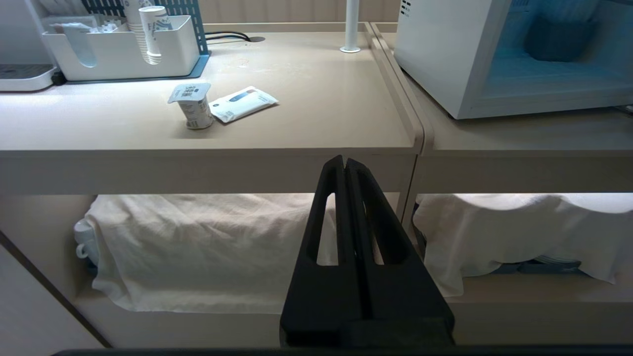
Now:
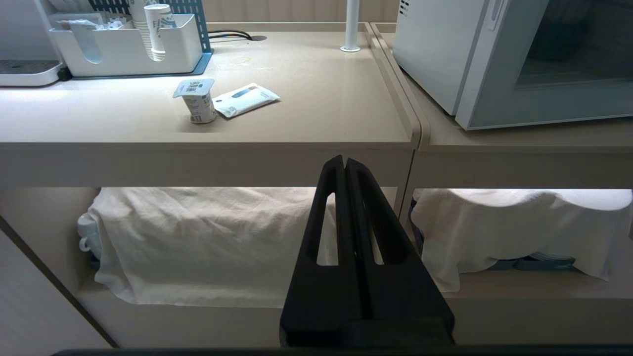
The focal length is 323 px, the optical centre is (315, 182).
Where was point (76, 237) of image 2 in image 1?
[73, 243]
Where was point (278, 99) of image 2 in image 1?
[276, 102]
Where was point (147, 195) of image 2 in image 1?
[144, 200]
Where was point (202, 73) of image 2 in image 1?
[199, 76]
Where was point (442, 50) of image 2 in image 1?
[445, 51]
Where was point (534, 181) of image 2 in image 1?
[540, 185]
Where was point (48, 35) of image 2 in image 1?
[41, 39]
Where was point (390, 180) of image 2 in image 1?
[392, 185]
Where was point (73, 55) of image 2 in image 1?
[67, 58]
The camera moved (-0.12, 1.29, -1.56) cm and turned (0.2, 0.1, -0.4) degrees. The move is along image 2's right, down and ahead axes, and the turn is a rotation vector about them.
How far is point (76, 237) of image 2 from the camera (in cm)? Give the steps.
Match in image 1: (73, 243)
Lens distortion: small
With the camera's turn undone = (73, 243) rotated by (-0.2, -0.1, 0.4) degrees = (72, 243)
Disparity in y = 243 − 237 = 6 px, too small to triangulate
Depth by eye ≈ 85.4 cm
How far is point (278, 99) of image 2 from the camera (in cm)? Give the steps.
Match in image 1: (276, 102)
Lens distortion: small
With the camera's turn undone = (276, 102) rotated by (-0.2, -0.1, 0.4) degrees = (276, 103)
Disparity in y = 103 − 99 = 4 px, too small to triangulate
Depth by eye ≈ 65.5 cm
